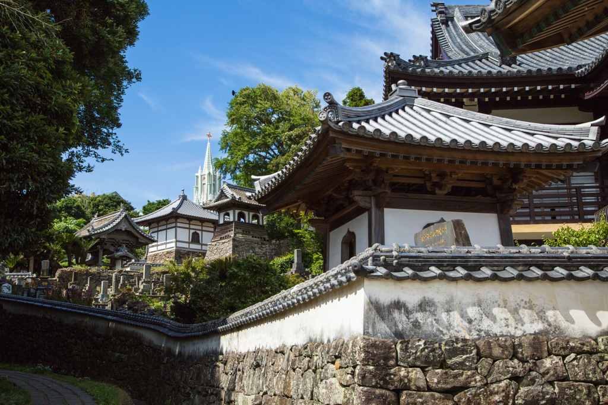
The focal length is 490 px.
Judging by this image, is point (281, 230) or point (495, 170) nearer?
point (495, 170)

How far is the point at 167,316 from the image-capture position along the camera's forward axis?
52.4ft

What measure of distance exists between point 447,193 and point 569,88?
6498 millimetres

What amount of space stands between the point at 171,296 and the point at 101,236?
18.3 m

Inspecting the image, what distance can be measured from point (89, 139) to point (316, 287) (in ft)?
35.0

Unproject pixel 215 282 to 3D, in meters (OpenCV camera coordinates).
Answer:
(-2.78, 2.51, 15.28)

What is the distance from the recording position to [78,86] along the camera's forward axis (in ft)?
27.0

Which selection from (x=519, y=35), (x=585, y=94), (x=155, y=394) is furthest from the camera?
(x=585, y=94)

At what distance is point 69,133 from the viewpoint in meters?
8.05

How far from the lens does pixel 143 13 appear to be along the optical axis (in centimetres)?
1204

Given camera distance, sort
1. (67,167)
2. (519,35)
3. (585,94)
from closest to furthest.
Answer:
1. (519,35)
2. (67,167)
3. (585,94)

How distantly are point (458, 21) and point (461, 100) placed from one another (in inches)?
309

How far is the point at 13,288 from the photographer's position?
731 inches

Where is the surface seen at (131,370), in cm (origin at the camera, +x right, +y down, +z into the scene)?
(-408, 398, 1153)

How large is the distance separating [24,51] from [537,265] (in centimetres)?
762

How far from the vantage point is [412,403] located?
440cm

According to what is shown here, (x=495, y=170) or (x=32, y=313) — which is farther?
(x=32, y=313)

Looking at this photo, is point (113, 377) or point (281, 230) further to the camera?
point (281, 230)

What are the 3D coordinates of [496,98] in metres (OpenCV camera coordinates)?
(5.24, -2.82, 13.25)

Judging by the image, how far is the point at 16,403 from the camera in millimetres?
7301

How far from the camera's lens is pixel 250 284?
1459 centimetres

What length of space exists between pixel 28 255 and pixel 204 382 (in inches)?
926

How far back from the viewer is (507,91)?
12867 mm
